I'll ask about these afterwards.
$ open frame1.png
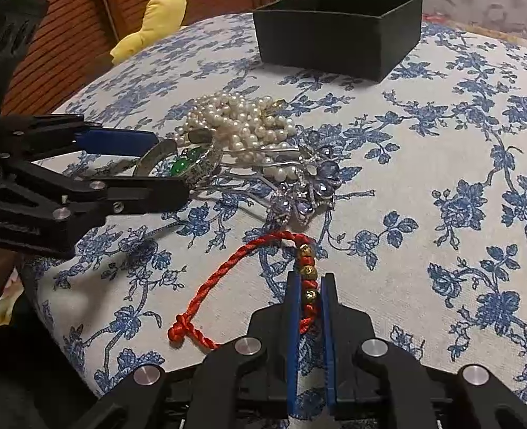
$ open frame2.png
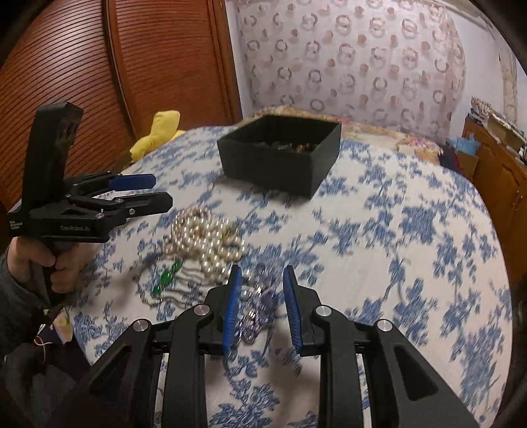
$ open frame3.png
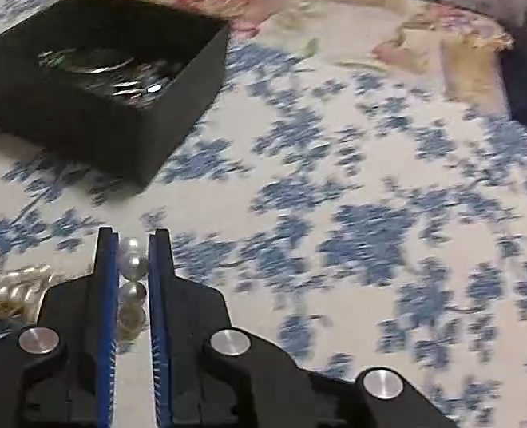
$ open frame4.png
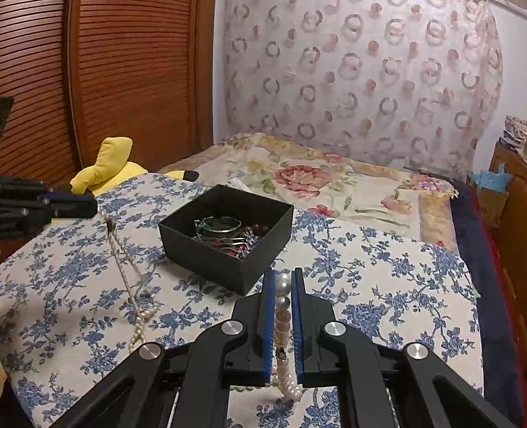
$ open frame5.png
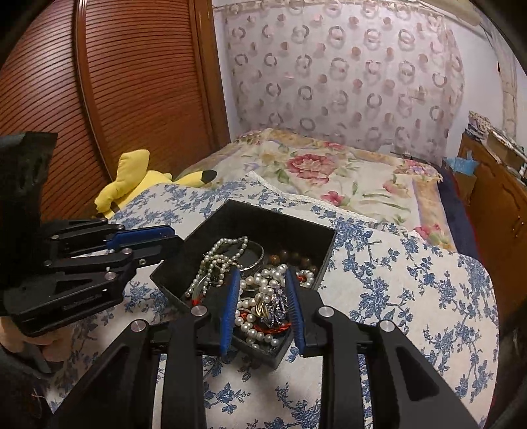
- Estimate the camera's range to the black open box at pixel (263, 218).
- 220mm
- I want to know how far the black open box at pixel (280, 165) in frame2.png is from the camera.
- 212mm
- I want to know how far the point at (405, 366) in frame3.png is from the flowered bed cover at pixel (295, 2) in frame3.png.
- 1141mm
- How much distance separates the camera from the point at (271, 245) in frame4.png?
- 316mm
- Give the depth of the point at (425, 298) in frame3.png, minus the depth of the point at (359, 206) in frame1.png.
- 100mm
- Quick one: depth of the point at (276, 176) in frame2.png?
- 227mm
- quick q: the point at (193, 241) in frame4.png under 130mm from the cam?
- no
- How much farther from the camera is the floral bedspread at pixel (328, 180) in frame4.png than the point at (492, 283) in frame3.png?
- 933mm
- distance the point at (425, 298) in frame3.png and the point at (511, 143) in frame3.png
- 198mm
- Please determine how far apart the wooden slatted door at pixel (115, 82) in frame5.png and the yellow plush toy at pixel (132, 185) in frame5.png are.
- 507mm
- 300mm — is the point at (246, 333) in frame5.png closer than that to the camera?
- yes
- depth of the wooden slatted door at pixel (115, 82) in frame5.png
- 524mm
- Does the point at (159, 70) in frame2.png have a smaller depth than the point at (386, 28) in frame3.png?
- yes
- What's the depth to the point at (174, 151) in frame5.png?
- 982mm
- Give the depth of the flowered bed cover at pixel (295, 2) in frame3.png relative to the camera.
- 1192mm
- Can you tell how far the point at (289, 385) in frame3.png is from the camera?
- 73mm
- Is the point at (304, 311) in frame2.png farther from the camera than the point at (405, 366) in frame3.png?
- no
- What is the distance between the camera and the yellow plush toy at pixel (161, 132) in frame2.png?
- 602mm
